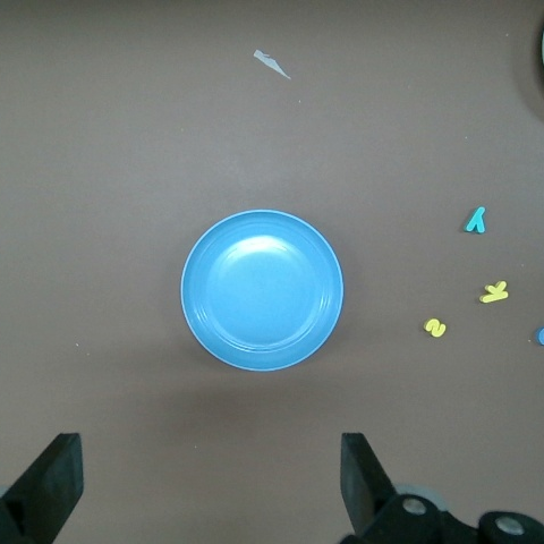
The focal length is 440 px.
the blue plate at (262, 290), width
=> 196 mm
